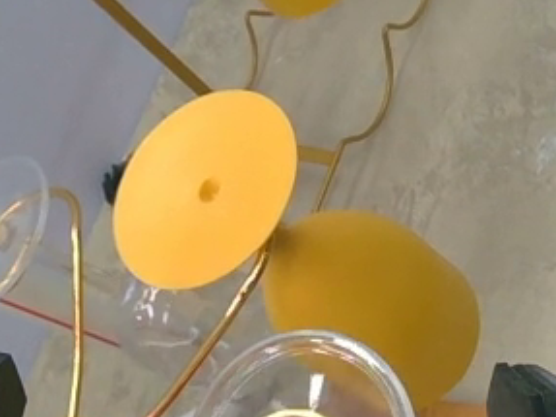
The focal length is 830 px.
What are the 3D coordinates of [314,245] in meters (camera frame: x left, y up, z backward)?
(-0.015, -0.015, -0.334)

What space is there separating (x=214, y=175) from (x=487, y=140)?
1.267 ft

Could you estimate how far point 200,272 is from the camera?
0.27 m

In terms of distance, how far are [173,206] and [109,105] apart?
1.796 feet

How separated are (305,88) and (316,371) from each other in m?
0.54

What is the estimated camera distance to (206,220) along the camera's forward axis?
0.28 m

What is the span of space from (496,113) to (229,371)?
44.7cm

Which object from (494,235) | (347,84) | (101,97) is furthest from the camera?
(101,97)

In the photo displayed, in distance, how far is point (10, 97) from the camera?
2.396 feet

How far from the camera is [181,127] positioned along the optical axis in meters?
0.30

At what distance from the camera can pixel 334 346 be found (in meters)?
0.23

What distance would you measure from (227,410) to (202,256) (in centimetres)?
5.6

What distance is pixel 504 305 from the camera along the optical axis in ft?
1.86

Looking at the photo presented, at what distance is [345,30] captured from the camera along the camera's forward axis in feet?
2.45

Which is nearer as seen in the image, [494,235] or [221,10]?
[494,235]

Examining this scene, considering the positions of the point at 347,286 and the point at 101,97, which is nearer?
the point at 347,286

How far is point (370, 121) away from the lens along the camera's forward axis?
0.69m

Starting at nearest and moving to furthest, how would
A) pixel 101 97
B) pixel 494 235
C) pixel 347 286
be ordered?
pixel 347 286, pixel 494 235, pixel 101 97

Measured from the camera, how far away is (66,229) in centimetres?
34.3

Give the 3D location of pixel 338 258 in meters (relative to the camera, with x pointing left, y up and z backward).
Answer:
(-0.024, -0.020, -0.334)

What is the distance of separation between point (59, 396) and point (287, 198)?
1.808 feet

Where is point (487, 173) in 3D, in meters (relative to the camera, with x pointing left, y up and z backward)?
(-0.155, 0.026, -0.616)
